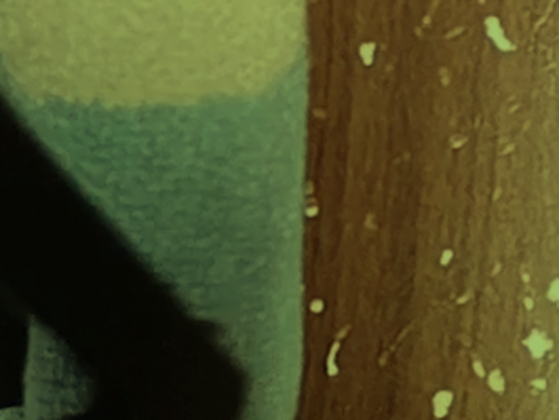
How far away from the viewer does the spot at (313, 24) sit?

roughly 0.113 metres

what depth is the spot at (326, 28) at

roughly 0.113 metres

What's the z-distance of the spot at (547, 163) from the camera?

roughly 0.104 metres

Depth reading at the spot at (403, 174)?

roughly 0.109 metres

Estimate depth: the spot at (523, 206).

roughly 0.104 metres

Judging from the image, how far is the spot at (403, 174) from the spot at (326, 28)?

roughly 0.027 metres

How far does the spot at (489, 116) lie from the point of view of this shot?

roughly 0.106 metres

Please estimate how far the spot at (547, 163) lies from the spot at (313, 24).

roughly 0.043 metres

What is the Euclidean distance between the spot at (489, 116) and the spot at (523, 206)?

roughly 0.014 metres

